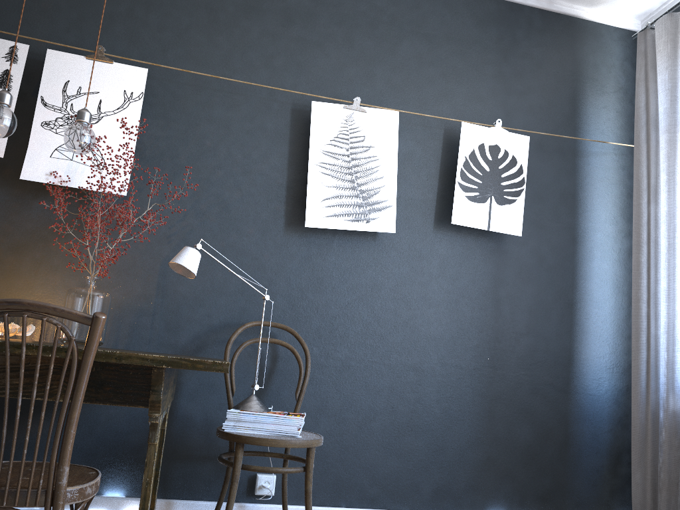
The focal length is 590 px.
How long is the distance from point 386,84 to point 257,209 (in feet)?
3.30

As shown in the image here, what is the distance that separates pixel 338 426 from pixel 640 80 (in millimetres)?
2519

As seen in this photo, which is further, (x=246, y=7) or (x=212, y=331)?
(x=246, y=7)

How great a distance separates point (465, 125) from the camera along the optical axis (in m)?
3.16

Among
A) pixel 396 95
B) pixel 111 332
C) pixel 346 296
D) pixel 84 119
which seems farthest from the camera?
pixel 396 95

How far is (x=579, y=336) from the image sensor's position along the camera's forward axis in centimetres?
324

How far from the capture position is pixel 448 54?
3323 millimetres

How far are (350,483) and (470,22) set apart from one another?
260cm

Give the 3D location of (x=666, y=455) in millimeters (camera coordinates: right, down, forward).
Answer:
(1541, 901, 2779)

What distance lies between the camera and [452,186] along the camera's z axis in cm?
321

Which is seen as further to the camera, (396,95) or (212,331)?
(396,95)

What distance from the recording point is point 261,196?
2.97m

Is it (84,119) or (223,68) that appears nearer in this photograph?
(84,119)

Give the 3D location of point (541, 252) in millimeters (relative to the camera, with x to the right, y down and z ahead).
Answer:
(1118, -65, 3266)

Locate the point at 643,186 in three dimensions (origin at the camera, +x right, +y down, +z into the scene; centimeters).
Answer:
(164, -42, 318)

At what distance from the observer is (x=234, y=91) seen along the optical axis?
3.02m

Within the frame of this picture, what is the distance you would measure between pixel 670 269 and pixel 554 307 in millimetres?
599

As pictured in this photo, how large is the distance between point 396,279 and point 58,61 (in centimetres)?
194

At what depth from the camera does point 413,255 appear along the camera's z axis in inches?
122

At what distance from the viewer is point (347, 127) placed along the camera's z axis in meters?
3.02

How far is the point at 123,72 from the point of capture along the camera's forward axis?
9.23ft

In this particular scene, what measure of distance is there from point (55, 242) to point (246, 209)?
89cm

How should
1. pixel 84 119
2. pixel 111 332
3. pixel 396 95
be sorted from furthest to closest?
pixel 396 95 > pixel 111 332 > pixel 84 119
